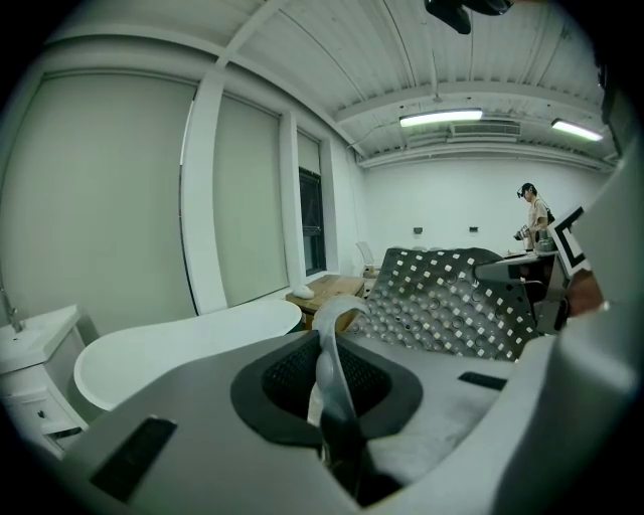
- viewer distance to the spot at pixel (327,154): 217.3 cm
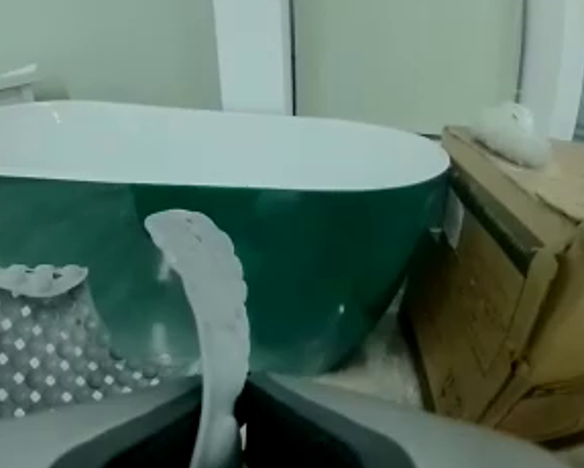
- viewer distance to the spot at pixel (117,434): 5.7 cm
